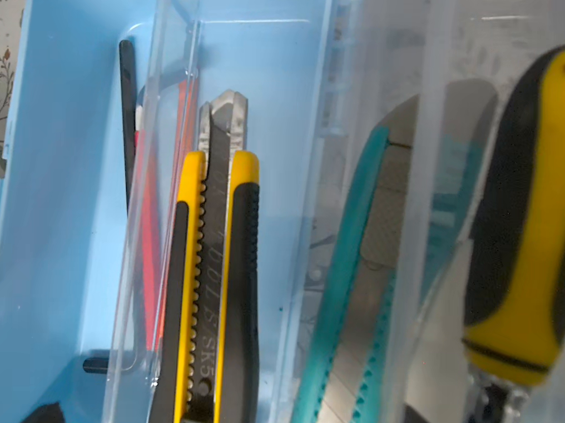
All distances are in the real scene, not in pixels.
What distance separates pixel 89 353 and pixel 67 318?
1.13 inches

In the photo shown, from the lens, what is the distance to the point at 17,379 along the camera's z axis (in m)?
0.184

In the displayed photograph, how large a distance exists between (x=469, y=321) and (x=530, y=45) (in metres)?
0.164

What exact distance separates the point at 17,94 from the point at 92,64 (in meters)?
0.060

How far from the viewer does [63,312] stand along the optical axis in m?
0.214

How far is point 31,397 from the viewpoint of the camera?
19.5cm

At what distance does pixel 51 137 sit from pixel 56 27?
56mm

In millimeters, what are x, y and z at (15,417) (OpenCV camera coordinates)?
(-147, 107, 185)

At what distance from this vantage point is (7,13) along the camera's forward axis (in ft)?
0.851

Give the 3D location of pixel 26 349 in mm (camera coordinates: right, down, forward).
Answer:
(-143, 73, 189)

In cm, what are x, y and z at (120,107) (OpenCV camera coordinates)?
(-10.8, -6.5, 23.6)

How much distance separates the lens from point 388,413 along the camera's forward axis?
0.098 meters

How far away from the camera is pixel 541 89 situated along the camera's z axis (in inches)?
3.69

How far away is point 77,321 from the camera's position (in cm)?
22.8

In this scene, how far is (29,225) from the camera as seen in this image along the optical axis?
7.16 inches

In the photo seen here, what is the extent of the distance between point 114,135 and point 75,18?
0.222 feet

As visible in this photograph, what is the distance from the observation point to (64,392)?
0.214 m
